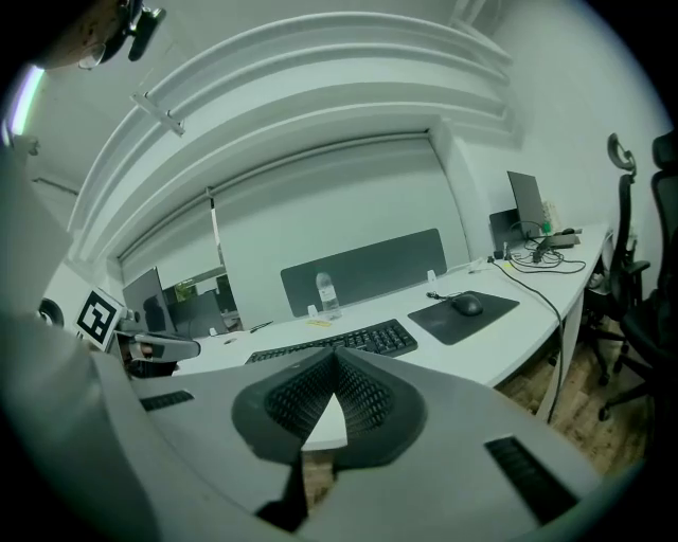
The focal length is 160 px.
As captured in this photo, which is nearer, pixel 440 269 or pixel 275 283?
pixel 440 269

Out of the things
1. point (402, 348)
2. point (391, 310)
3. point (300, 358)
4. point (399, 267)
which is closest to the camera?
point (300, 358)

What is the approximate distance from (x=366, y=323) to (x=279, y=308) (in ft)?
2.304

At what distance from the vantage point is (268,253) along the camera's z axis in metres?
0.995

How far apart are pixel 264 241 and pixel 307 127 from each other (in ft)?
2.538

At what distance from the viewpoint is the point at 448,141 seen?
0.818 meters

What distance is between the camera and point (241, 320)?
101.1 cm

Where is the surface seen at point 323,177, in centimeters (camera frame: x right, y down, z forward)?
(-10.8, -61.2, 98.2)

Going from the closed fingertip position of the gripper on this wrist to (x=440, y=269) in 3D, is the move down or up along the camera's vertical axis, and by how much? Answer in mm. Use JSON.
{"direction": "up", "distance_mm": 50}

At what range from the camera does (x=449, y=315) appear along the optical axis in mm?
371

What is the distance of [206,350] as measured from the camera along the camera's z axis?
0.541m

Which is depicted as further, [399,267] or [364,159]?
[364,159]

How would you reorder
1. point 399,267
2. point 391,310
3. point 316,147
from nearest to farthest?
point 391,310, point 399,267, point 316,147

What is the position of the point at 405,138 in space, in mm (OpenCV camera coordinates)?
(493, -988, 961)

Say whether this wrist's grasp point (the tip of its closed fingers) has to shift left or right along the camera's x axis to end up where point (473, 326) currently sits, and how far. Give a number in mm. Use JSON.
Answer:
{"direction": "right", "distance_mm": 308}

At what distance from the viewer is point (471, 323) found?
0.302 metres

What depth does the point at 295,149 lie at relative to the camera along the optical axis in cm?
92.7

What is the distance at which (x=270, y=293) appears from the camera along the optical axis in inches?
39.46

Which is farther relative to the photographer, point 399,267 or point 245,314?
point 245,314

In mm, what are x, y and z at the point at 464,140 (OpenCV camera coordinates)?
(871, -900, 763)

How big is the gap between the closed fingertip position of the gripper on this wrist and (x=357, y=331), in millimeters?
339

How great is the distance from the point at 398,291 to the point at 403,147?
1.055 metres

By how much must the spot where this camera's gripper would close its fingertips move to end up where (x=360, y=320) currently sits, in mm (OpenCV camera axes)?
(80, 127, 436)

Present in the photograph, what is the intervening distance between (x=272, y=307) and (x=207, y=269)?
0.605 m

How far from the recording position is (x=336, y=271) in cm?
71.6

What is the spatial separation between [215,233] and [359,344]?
1.233 m

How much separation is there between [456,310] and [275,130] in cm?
125.4
